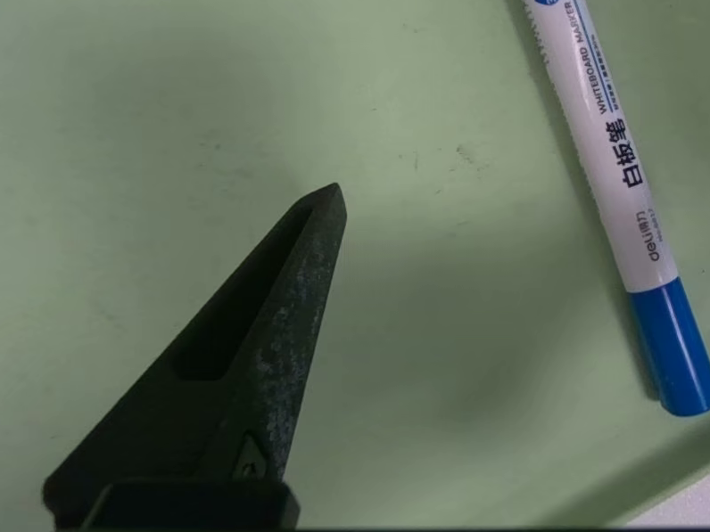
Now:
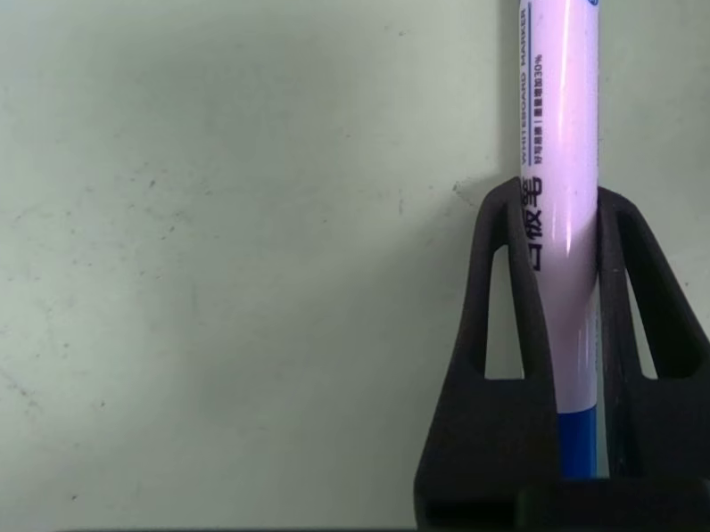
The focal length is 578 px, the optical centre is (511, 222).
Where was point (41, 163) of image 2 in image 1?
[126, 131]
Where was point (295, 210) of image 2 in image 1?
[334, 167]
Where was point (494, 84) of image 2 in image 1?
[488, 71]
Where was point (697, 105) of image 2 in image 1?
[638, 87]
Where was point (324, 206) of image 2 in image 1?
[357, 164]
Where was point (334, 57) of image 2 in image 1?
[365, 49]
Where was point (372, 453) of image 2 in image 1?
[394, 358]
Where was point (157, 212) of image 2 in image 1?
[222, 169]
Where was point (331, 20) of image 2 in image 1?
[363, 21]
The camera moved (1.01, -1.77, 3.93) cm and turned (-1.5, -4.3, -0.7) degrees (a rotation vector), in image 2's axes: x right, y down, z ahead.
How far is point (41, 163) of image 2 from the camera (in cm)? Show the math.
In image 1: (126, 131)
Lens distortion: too large to triangulate
Depth by eye: about 12.8 cm
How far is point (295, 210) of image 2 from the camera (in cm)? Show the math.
In image 1: (334, 167)
Lens distortion: small
With the camera's turn undone = (334, 167) rotated by (1.5, 4.3, 0.7) degrees = (381, 151)
Disparity in x = 381 - 295 = 86 px
Pixels from centre = 381 - 511 = -130 px
Depth = (focal length * move right - pixels from centre * move ahead) / disparity = (578 * 1.01 - (-130) * 3.93) / 86 = (583.78 - (-510.9)) / 86 = 1094.68 / 86 = 12.7 cm
